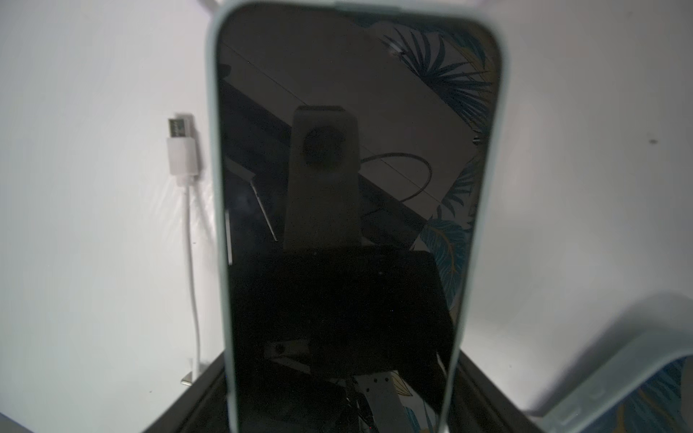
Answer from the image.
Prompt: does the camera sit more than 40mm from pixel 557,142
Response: yes

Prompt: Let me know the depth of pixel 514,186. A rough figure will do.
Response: about 94mm

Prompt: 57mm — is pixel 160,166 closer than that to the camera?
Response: no

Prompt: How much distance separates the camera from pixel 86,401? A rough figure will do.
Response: about 142mm

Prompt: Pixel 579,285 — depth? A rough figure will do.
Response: about 101mm

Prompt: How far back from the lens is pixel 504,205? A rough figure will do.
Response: about 96mm

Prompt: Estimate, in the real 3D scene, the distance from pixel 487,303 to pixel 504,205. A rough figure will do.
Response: about 41mm

